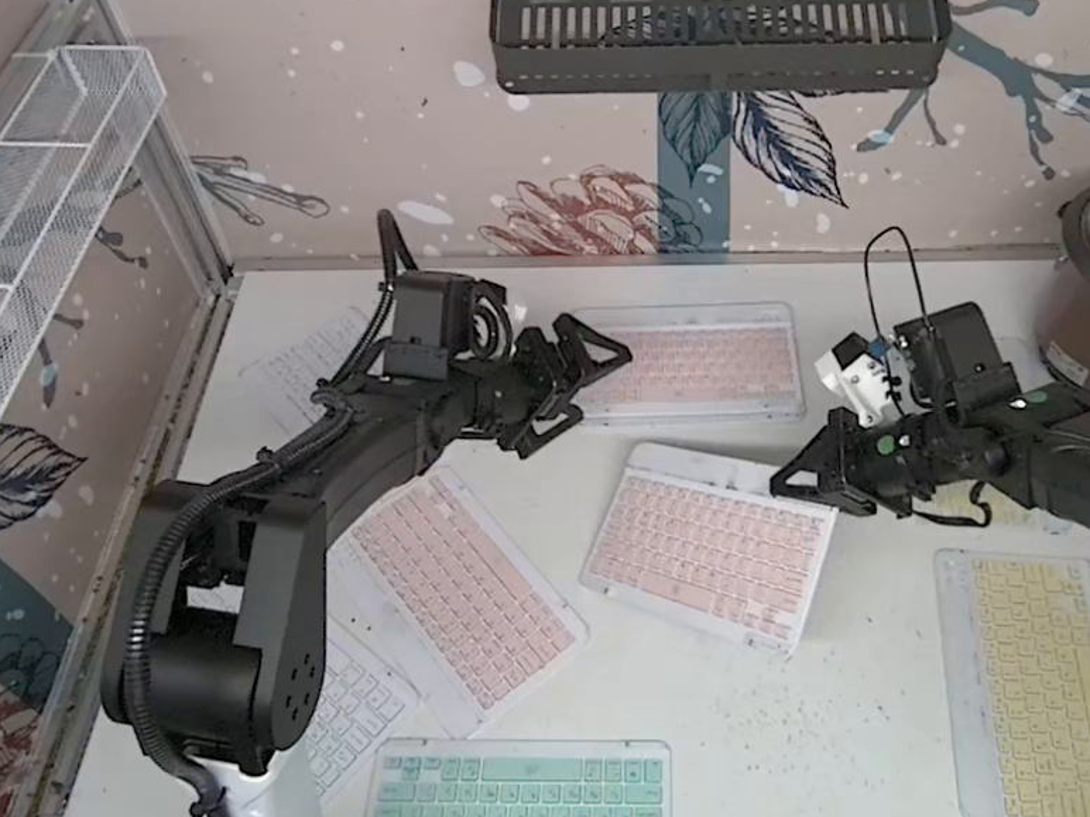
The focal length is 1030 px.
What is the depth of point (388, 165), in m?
1.18
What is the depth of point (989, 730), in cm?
86.7
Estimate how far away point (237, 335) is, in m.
1.19
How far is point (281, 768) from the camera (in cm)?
54.1
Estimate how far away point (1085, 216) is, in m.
1.02
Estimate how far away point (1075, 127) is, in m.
1.14
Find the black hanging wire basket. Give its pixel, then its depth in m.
(863, 23), 0.952 m
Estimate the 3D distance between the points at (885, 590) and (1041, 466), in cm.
36.2
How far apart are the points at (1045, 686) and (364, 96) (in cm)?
89.4
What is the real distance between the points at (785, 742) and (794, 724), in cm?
1.8
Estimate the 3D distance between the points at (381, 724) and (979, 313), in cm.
59.9
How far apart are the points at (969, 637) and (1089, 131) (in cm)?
58.4
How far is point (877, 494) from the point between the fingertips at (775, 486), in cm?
10.3
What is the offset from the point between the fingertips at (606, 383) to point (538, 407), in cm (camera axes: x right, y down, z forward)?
-5.2, 1.7, -9.1
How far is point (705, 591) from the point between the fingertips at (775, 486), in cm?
10.9
